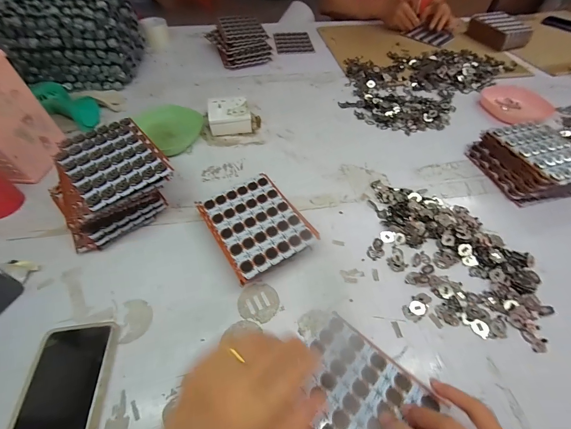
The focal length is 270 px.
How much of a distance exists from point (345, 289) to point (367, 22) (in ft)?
3.350

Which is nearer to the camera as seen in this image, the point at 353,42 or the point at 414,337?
the point at 414,337

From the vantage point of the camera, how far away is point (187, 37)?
2.970ft

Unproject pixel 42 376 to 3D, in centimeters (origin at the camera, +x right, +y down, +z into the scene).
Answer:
(-26.9, 17.9, 29.8)

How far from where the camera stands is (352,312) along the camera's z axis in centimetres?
35.3

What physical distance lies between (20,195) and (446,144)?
2.690 ft

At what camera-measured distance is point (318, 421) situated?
27.8cm

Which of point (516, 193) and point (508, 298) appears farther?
point (516, 193)

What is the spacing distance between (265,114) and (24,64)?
23.07 inches

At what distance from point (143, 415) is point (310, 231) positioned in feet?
0.913

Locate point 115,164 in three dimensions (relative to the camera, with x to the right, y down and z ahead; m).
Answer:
(-0.246, -0.073, 0.390)

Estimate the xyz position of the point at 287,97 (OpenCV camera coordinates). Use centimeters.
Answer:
(0.4, -29.5, 68.0)

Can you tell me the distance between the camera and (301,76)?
29.21 inches

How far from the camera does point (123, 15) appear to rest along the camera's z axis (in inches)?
26.64

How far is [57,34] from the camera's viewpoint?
1.950ft

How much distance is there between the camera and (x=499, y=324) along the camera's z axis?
34.6 cm

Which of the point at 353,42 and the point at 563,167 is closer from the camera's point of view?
the point at 563,167

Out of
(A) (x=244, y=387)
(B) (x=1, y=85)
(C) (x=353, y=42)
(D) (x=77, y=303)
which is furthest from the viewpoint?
(C) (x=353, y=42)

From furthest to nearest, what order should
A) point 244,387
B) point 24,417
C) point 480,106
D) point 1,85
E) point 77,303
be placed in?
point 480,106
point 1,85
point 77,303
point 24,417
point 244,387

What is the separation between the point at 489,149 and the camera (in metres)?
0.517

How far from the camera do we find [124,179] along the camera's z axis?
1.209 feet

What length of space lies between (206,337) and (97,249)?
0.721 feet

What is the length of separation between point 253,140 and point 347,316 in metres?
0.396
